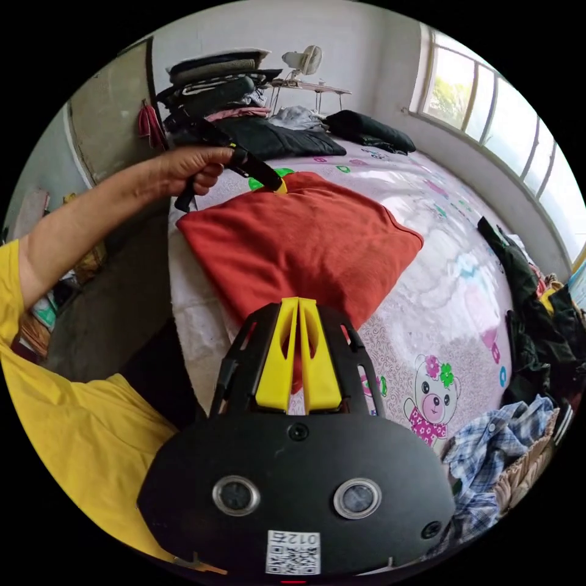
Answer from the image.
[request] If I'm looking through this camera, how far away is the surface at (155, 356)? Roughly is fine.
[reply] 12 inches
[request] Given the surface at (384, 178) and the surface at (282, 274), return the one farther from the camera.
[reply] The surface at (384, 178)
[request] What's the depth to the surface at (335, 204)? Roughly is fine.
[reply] 10 inches
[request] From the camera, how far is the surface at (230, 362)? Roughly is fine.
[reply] 3 inches
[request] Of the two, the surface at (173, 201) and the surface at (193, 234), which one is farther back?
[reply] The surface at (173, 201)
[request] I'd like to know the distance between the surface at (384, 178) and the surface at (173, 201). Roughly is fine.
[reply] 24 inches
